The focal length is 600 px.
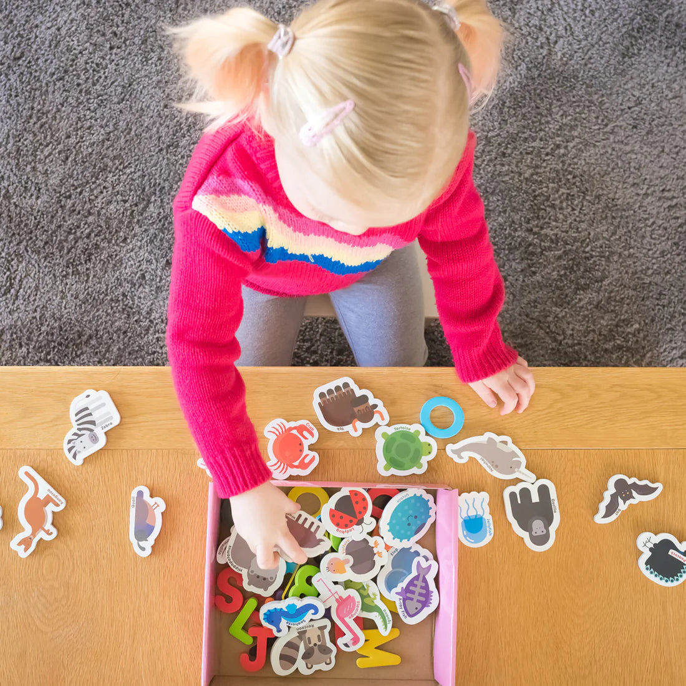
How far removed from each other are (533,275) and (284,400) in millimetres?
721

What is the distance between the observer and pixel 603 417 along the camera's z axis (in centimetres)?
67

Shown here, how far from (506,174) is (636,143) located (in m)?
0.28

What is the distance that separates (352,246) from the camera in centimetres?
66

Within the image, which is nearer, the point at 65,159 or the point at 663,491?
the point at 663,491

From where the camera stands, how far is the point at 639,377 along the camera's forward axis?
682 mm

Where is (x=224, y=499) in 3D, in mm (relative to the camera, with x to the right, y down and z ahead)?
(-129, 171, 653)

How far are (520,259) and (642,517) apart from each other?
2.16ft

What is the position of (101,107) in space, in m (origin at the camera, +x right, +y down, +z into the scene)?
(-0.49, -0.48, 1.22)

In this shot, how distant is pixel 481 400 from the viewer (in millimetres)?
676

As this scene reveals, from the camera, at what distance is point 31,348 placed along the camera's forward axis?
115 centimetres

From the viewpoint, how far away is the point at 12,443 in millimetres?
641

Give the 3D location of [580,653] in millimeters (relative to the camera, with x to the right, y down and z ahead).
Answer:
(246, 322, 621)

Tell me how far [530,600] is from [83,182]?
1.08 meters

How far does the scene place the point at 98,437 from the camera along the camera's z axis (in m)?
0.64

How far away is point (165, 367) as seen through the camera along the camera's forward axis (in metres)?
0.66

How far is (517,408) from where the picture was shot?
2.21 ft

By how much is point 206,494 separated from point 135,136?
2.81ft

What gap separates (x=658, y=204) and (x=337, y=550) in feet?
3.31

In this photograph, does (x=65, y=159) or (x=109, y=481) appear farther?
(x=65, y=159)

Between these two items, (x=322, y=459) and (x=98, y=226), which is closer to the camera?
(x=322, y=459)
